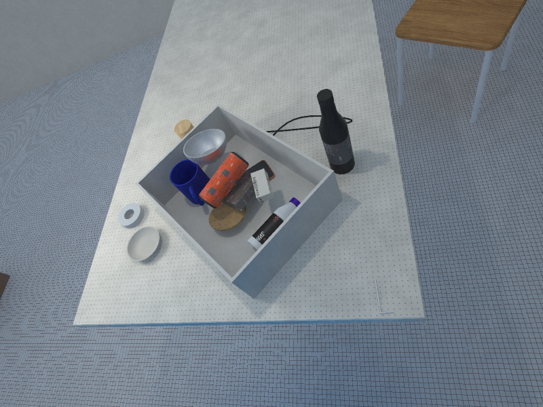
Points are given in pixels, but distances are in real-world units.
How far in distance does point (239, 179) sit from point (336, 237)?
0.275 metres

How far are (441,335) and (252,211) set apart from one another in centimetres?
98.7

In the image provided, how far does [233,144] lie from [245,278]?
0.454 m

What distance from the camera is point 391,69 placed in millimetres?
2109

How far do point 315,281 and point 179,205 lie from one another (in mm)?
440

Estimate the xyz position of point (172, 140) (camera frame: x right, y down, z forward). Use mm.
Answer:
(-311, -198, 1104)

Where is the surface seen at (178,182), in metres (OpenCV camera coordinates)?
(-0.244, -0.054, 0.916)

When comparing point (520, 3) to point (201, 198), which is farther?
point (520, 3)

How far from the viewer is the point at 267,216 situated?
85.0 centimetres

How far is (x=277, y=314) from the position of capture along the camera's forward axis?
2.385 feet

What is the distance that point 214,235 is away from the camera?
872 mm

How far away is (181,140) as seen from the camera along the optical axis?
2.973 feet

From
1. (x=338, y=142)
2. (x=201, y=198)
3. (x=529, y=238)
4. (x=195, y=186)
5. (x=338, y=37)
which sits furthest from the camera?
(x=529, y=238)

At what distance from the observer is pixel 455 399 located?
124.6 cm

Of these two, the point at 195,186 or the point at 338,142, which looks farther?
the point at 195,186

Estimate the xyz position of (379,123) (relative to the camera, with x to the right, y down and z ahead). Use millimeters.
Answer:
(271, -203, 883)

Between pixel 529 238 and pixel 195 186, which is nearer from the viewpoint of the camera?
pixel 195 186

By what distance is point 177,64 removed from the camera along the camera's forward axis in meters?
1.311

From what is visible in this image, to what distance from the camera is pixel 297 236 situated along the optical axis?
749 mm

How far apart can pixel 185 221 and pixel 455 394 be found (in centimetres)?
113.9

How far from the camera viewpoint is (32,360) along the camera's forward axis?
190.4 cm

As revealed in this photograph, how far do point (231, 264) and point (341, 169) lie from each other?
342mm

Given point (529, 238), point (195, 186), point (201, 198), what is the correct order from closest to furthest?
point (201, 198) < point (195, 186) < point (529, 238)
